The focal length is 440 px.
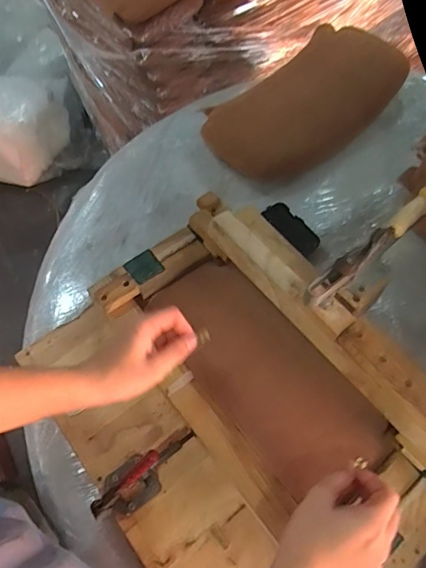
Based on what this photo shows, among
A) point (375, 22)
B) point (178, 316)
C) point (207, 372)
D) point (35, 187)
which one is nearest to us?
point (178, 316)

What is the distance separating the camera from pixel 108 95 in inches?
51.04

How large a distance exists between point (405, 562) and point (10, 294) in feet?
5.09

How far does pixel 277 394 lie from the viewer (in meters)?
0.55

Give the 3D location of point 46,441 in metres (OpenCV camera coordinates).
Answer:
(-0.233, 0.221, 0.617)

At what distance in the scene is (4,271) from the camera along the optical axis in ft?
5.52

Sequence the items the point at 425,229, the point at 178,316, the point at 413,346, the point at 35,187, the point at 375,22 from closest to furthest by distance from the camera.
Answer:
the point at 178,316
the point at 413,346
the point at 425,229
the point at 375,22
the point at 35,187

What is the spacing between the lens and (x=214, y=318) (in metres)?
0.61

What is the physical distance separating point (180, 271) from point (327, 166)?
1.218 ft

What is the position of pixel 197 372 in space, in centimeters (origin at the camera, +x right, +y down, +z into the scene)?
(-2.1, 11.7, 58.2)

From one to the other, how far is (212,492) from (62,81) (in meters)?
1.73

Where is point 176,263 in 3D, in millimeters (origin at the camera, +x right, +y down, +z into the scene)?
(-56, -32, 668)

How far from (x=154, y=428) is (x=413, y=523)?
1.098 ft

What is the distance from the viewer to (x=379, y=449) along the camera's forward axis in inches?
21.08

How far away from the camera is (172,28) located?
944 millimetres

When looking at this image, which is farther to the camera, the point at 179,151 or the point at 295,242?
the point at 179,151

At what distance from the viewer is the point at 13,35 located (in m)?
1.76

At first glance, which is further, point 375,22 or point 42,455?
point 375,22

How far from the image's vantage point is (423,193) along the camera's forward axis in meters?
0.56

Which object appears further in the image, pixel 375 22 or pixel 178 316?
pixel 375 22

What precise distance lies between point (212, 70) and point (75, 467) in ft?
3.03

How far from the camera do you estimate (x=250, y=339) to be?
1.914 feet

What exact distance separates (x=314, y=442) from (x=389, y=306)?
0.28 meters
